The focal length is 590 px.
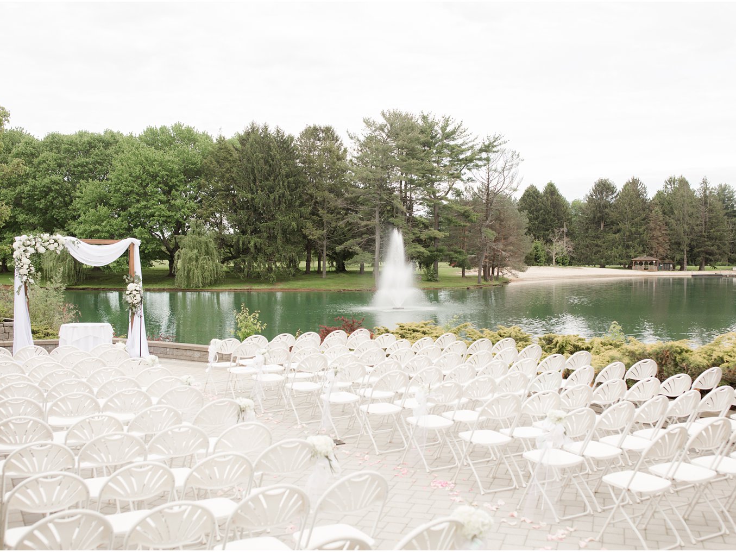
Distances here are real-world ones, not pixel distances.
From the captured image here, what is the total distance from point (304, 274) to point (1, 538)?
44.1 m

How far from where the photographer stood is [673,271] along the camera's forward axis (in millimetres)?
62767

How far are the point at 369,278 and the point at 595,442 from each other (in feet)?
127

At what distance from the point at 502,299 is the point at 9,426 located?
30.5m

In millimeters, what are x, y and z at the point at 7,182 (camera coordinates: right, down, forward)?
(-25693, -6635, 41615)

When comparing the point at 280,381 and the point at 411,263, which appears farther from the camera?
the point at 411,263

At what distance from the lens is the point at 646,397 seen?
5306 mm

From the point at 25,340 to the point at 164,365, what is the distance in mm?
2420

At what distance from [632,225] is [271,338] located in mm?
57375

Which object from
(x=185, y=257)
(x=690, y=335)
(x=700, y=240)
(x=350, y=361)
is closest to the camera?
(x=350, y=361)

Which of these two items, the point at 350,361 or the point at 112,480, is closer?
the point at 112,480

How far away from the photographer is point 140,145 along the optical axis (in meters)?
42.1

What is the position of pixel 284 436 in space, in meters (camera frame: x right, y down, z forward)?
(-0.87, 1.66, 6.07)

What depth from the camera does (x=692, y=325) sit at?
70.3ft

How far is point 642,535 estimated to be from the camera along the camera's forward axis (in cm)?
360

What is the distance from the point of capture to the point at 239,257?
4267 centimetres

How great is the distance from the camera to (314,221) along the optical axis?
44229 mm

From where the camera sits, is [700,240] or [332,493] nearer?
[332,493]

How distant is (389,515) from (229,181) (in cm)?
4145

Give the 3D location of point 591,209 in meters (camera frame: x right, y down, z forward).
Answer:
(25.92, -7.65, 68.08)

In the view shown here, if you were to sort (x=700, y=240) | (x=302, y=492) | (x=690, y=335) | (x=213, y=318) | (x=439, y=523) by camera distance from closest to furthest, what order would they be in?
1. (x=439, y=523)
2. (x=302, y=492)
3. (x=690, y=335)
4. (x=213, y=318)
5. (x=700, y=240)

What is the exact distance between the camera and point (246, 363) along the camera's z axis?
8.19 meters

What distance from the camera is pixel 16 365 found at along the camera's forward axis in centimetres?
594
